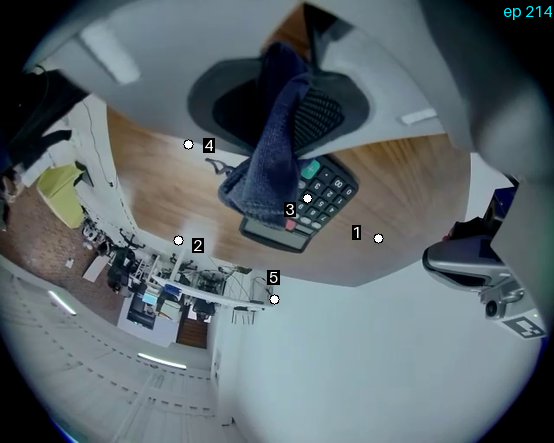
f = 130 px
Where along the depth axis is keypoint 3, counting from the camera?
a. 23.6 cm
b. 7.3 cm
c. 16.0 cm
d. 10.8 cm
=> c
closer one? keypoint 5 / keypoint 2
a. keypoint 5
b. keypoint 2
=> b
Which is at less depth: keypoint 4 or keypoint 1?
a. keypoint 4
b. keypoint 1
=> a
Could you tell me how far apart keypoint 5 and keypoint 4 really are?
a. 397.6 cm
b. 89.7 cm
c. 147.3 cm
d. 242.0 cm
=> c
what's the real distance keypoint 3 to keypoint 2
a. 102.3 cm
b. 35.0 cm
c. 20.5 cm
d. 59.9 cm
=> b
